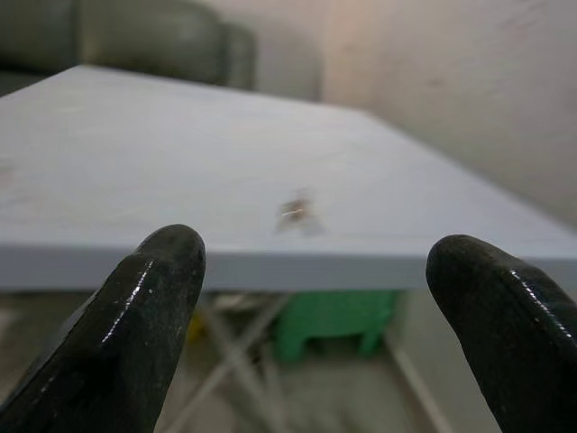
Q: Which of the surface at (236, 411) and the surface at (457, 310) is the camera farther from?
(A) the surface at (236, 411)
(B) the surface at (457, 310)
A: (A) the surface at (236, 411)
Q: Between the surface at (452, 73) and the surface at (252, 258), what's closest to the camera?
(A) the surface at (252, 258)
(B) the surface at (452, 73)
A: (A) the surface at (252, 258)
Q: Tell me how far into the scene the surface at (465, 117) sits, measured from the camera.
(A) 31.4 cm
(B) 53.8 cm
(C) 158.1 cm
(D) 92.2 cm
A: (D) 92.2 cm
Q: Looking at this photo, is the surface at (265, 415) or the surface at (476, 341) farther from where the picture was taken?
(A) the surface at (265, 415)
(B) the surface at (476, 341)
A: (A) the surface at (265, 415)
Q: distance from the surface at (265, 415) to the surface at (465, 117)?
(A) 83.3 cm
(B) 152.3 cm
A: (A) 83.3 cm
